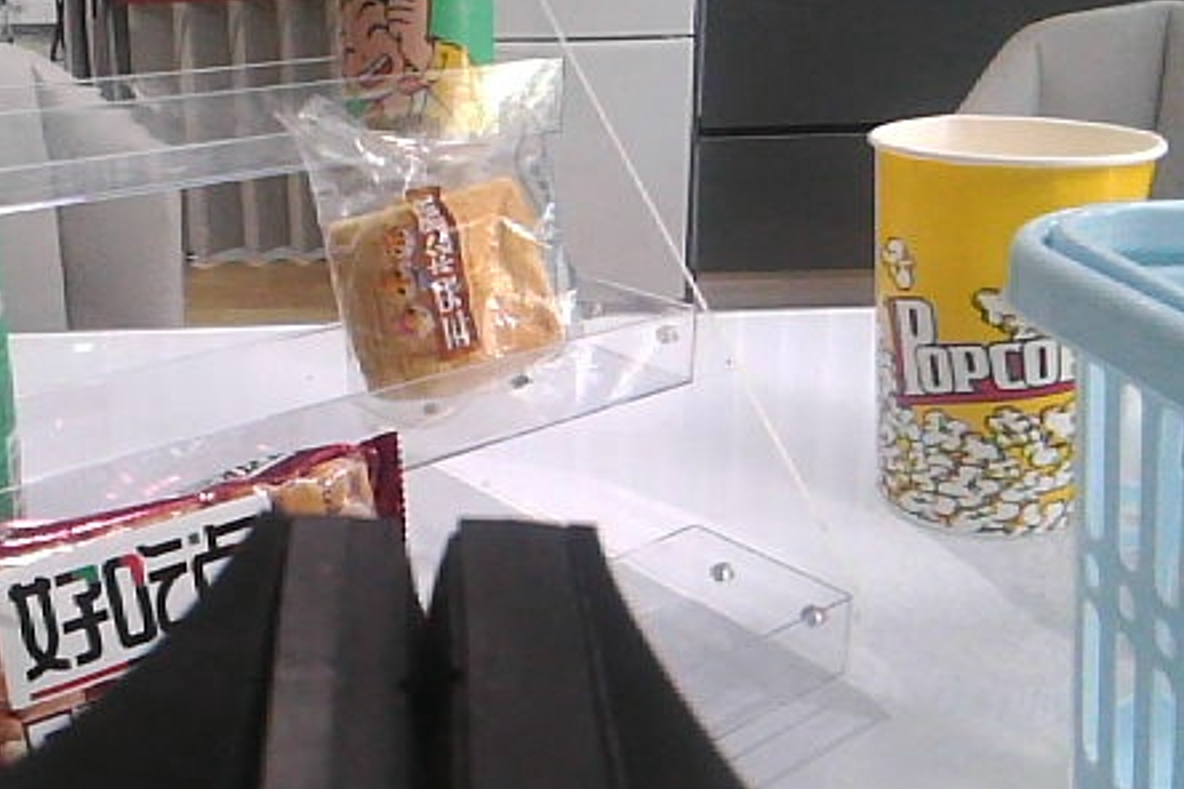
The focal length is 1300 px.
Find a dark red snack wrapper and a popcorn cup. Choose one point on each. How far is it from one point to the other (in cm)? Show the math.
Dark red snack wrapper: pixel (57, 606), depth: about 33.1 cm
Popcorn cup: pixel (974, 387), depth: about 57.8 cm
Offset in the image plane: about 33.6 cm
Depth offset = 57.8 - 33.1 = 24.7 cm
Distance = sqrt(offset in the image plane^2 + depth offset^2) = sqrt(33.6^2 + 24.7^2) = 41.7 cm
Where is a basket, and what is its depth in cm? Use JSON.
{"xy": [1158, 291], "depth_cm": 31.3}
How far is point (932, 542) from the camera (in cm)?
59.6
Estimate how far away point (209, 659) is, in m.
0.090
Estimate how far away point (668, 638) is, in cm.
52.7
